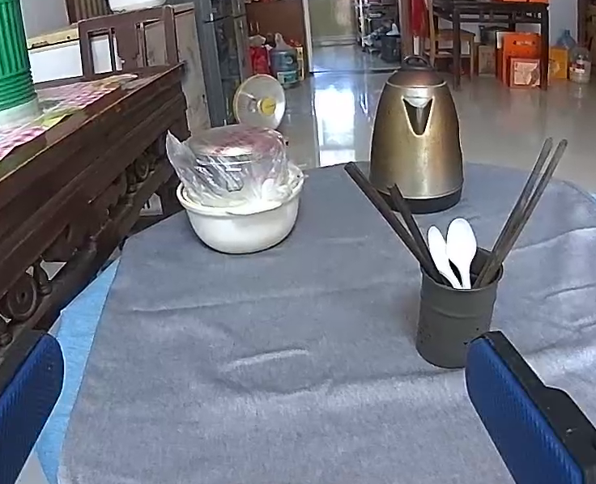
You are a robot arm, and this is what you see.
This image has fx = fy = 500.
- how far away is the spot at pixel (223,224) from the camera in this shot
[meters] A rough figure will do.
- 0.66 m.
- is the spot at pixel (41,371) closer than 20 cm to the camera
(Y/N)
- Y.
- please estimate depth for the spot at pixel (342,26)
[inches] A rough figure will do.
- 183 in.
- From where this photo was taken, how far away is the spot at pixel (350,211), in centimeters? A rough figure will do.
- 79 cm.
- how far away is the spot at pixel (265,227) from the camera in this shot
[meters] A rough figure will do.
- 0.67 m.
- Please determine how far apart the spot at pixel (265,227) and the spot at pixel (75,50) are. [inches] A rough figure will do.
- 55 in.
